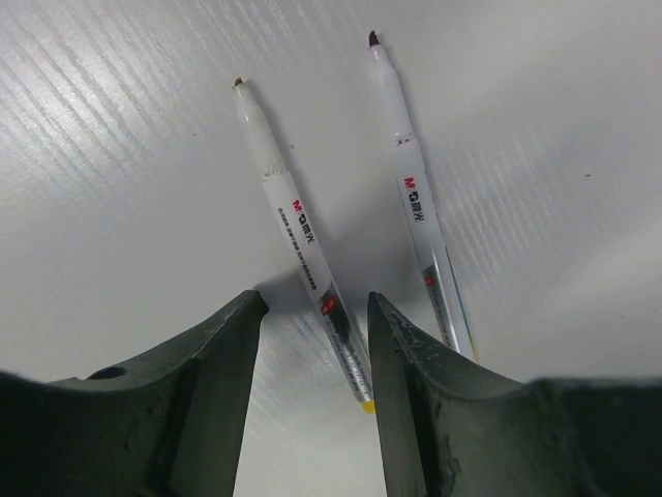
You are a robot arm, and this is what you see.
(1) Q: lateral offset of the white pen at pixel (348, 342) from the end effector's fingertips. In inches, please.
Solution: right: 0.2 inches
